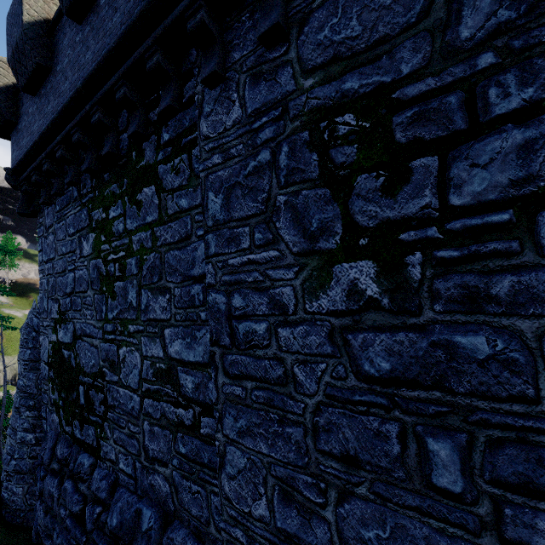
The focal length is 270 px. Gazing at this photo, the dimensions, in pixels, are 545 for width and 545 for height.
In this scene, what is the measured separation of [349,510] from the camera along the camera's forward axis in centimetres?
269

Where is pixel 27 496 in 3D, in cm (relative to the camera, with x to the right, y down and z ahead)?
(-736, 672, 819)

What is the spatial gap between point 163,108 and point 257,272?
308cm

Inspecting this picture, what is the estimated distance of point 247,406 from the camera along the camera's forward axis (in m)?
3.46

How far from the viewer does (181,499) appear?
4.24 m

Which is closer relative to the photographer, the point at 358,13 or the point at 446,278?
the point at 446,278

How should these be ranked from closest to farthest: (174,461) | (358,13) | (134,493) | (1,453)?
(358,13)
(174,461)
(134,493)
(1,453)

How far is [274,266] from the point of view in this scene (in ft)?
10.6

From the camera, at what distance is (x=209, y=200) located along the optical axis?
3.89 meters

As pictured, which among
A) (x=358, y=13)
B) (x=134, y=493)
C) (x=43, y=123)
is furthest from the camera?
(x=43, y=123)

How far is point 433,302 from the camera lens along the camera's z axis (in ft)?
7.46

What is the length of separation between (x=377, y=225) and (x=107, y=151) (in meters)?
5.38

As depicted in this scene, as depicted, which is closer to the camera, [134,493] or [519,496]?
[519,496]

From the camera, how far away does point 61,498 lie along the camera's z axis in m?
6.27

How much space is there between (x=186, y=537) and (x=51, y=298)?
704 centimetres

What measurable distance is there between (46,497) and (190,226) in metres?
7.99

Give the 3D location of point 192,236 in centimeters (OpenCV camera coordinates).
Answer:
(-122, -55, 412)

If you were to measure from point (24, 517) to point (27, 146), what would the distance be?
10.8m

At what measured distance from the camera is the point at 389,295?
248cm

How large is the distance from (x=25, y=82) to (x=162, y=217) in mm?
5980

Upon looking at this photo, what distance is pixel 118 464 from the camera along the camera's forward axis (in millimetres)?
5426

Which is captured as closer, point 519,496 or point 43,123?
point 519,496

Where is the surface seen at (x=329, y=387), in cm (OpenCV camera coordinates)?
(59, 118, 282)
